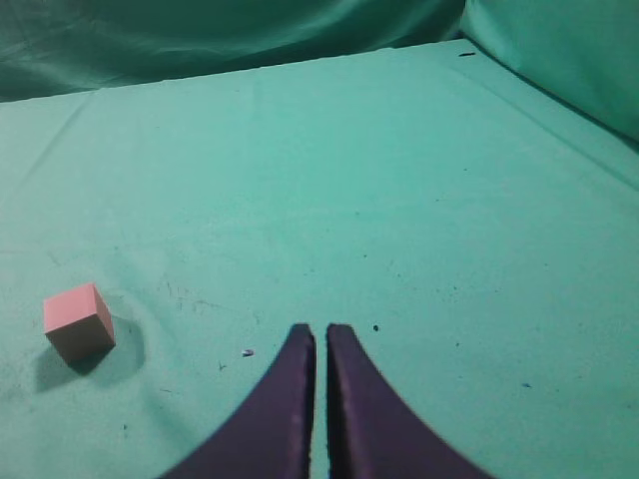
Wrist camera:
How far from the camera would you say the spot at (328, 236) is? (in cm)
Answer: 37.3 centimeters
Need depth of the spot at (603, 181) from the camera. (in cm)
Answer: 38.3 centimeters
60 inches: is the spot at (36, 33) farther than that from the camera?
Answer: no
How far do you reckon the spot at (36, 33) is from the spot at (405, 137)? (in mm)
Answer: 526 millimeters
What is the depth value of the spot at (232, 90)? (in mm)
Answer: 636 millimeters
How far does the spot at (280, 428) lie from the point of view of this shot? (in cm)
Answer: 7.3 centimeters
